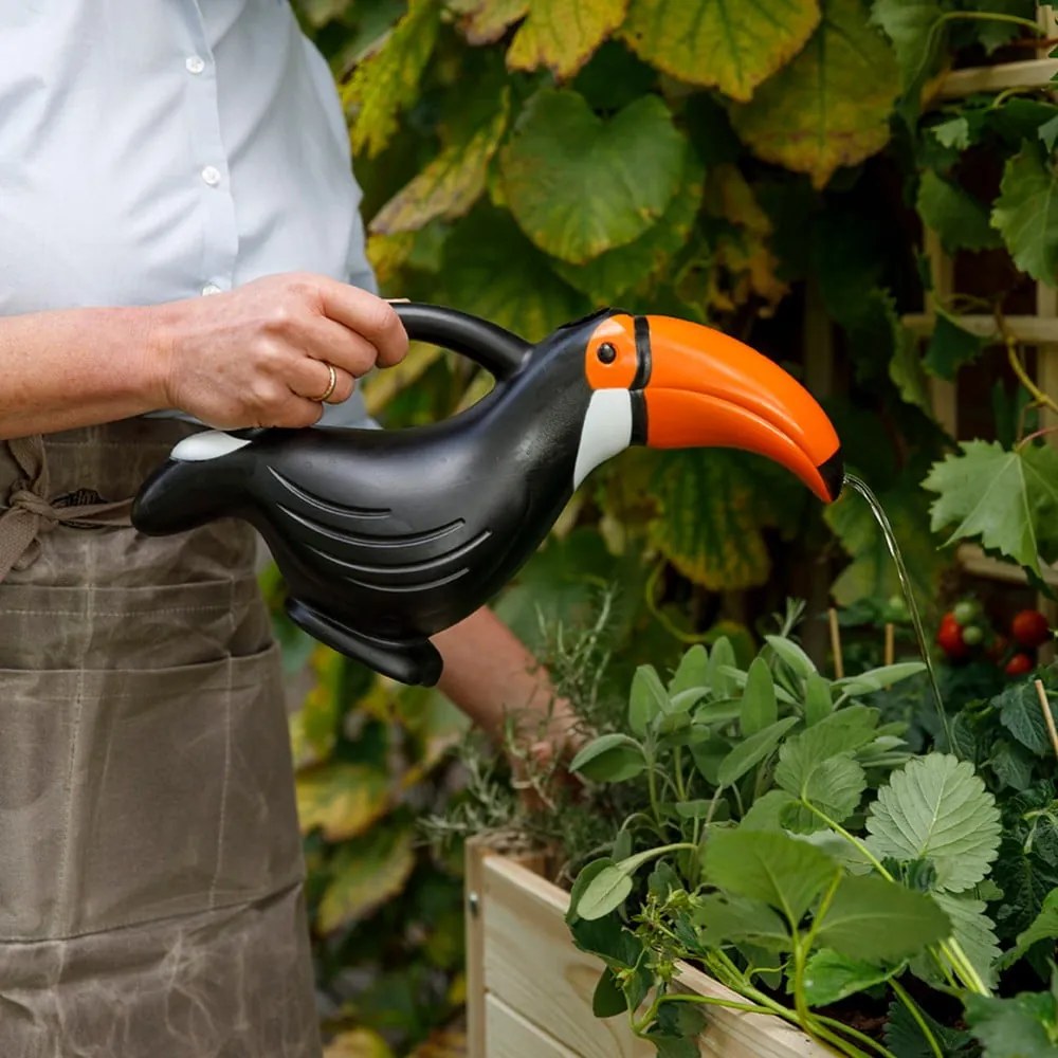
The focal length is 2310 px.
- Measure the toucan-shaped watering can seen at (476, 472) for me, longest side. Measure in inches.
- I'd say 13.4 inches.
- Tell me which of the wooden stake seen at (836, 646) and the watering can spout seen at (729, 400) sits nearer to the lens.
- The watering can spout is closest.
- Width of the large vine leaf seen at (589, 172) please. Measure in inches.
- 5.2 inches wide.
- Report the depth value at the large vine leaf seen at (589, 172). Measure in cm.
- Somewhere near 165.5 centimeters.
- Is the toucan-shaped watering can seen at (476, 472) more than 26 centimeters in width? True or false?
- false
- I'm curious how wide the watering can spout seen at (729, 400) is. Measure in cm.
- I'd put it at 5.5 centimeters.
